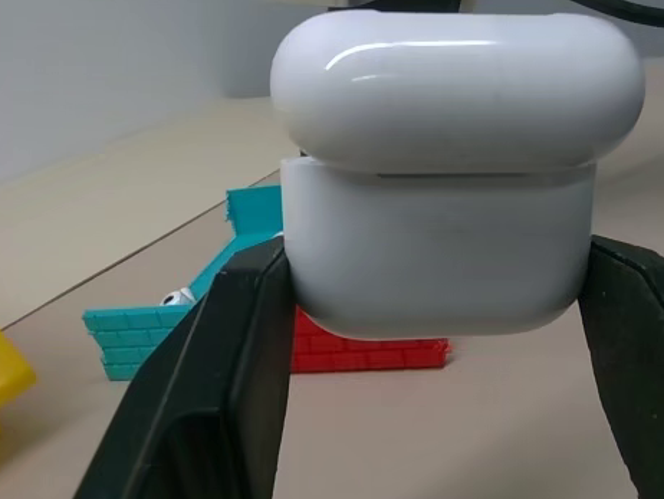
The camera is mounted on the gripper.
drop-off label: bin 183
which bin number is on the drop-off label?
Bin 183
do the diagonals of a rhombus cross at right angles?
Yes, a rhombus's diagonals are always perpendicular.
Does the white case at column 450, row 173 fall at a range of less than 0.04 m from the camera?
Nope
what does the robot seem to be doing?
Holding or moving a white case
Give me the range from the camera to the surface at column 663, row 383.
0.066 m or so.
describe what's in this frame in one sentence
A black two-finger gripper holds a glossy white rounded case above a beige surface, with teal and red brick-textured pieces behind it and something yellow at the left edge.
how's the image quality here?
Slightly soft, evenly lit
